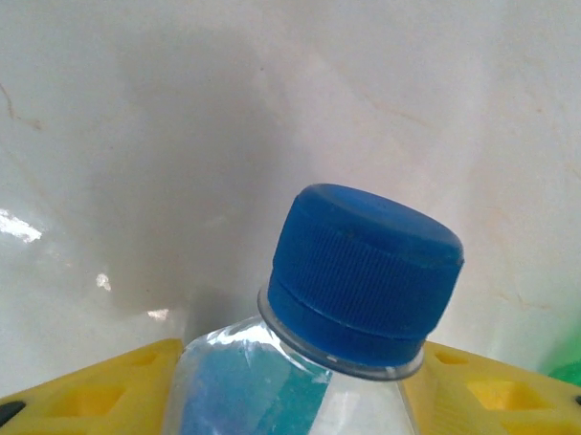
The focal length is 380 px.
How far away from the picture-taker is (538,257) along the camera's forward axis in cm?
13.5

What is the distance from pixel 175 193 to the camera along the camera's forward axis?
0.096 meters

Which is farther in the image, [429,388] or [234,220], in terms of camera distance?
[234,220]

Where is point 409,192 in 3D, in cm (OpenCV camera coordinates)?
(3.5, -0.7, 11.2)

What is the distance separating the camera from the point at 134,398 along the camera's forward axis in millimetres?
66

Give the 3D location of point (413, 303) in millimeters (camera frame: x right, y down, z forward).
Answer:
(21, 15, 65)

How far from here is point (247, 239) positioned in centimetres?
10.5

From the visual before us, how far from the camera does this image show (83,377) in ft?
0.239

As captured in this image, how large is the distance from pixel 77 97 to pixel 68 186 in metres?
0.021

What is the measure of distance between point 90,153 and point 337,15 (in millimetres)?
68

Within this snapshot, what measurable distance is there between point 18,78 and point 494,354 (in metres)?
0.175

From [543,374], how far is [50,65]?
20.3 centimetres

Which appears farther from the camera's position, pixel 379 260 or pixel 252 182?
pixel 252 182

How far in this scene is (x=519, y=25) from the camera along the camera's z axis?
0.104 metres

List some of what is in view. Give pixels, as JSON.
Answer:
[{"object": "clear bottle", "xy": [301, 383]}]

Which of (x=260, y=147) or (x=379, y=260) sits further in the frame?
(x=260, y=147)

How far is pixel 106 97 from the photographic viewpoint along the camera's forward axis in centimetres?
8.5

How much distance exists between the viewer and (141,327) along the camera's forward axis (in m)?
0.106
